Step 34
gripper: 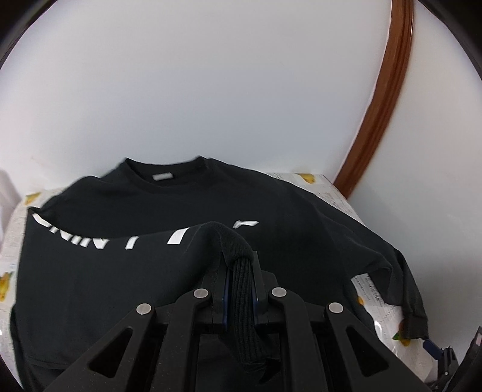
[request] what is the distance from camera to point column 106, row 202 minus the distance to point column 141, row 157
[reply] -0.070 meters
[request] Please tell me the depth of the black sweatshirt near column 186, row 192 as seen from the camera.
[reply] 0.319 meters
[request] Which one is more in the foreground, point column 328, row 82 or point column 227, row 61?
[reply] Point column 227, row 61
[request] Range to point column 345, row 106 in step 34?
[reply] 0.359 meters
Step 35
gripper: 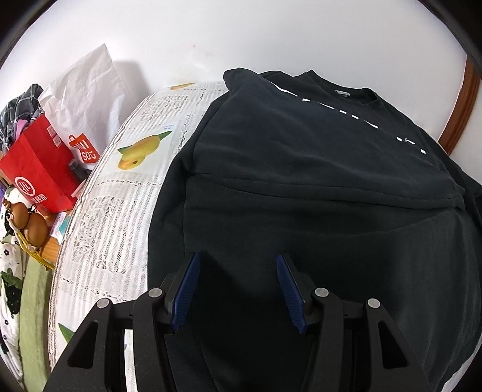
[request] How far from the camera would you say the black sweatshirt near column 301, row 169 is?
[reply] 0.162 meters
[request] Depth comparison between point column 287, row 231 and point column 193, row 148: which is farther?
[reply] Point column 193, row 148
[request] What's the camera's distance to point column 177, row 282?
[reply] 0.084 meters
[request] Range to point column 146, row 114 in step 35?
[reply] 0.266 meters
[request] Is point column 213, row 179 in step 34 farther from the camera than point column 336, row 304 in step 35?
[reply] Yes
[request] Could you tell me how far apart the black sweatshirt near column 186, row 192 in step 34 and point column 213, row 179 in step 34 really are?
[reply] 0.061 meters
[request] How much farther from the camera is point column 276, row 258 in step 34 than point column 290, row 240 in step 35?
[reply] 0.118 meters
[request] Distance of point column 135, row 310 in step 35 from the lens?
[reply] 0.060 meters
